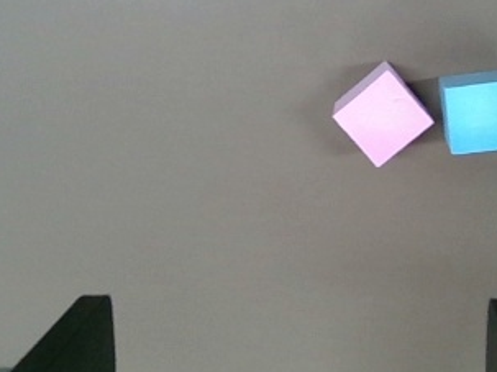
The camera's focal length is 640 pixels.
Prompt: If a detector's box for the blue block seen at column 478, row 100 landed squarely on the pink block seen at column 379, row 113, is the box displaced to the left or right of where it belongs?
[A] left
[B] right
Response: A

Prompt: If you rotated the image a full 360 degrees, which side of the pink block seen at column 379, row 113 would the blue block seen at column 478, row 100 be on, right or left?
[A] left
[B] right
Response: B

